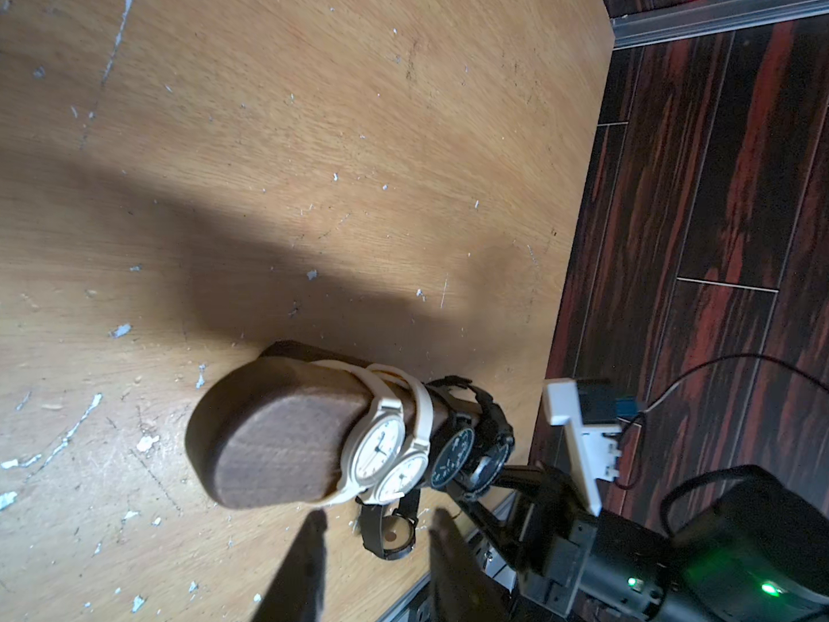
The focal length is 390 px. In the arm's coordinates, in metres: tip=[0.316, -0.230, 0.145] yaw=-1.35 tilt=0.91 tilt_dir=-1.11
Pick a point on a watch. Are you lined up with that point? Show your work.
Watch: at (375, 439)
Where the gripper would land if lowered vertically: (249, 444)
Gap right in the image ~ 0.050 m
Gap up in the image ~ -0.019 m
Image right, in the arm's axes = (cos(yaw), sin(yaw)) = (cos(-1.35), sin(-1.35)) = (0.219, -0.976)
Image up, in the arm's axes = (-sin(yaw), cos(yaw)) = (0.976, 0.219)
Move = gap right * image right + gap up * image up = 0.050 * (0.219, -0.976) + (-0.019) * (0.976, 0.219) = (-0.008, -0.053) m
New position = tip + move = (0.316, -0.230) + (-0.008, -0.053) = (0.308, -0.283) m
Length of the move = sqrt((-0.008)**2 + (-0.053)**2) = 0.054 m
Lined up (within 0.02 m)? 0.054 >= 0.02, so no
